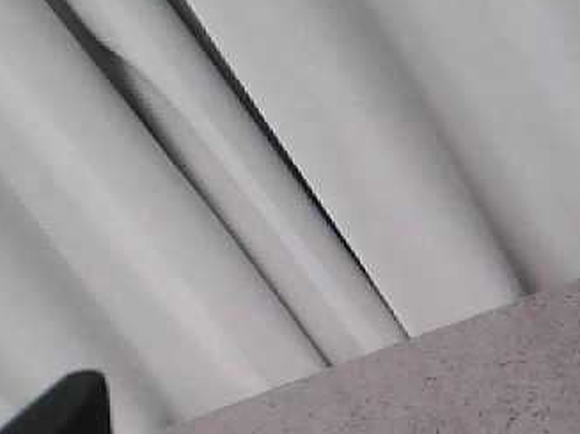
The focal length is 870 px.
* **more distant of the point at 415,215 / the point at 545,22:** the point at 415,215
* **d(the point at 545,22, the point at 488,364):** 8.7 inches
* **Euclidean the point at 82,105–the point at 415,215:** 10.1 inches
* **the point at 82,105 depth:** 25.5 inches
